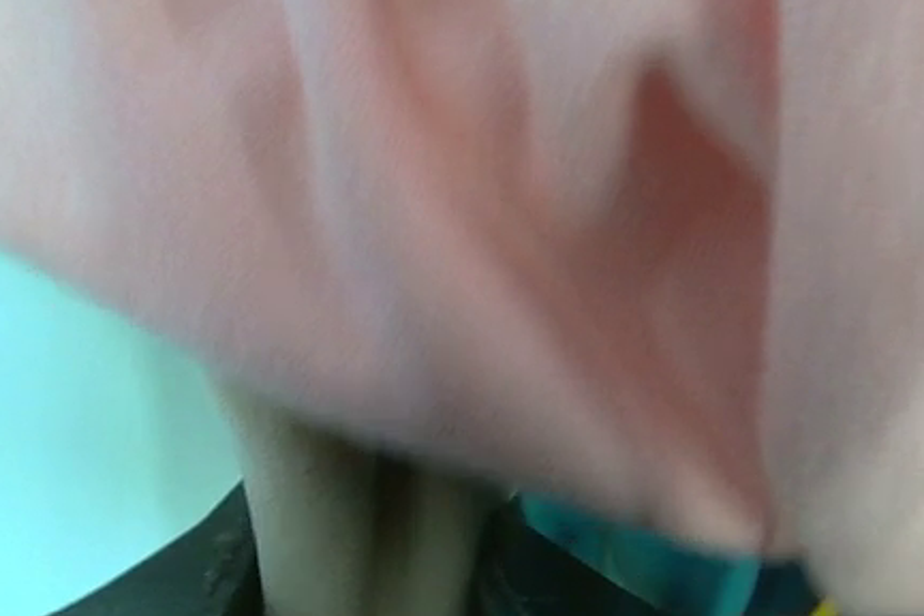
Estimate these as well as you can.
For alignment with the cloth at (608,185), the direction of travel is right.
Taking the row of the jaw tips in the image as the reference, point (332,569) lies below it.
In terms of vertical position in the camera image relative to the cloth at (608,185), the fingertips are further down.
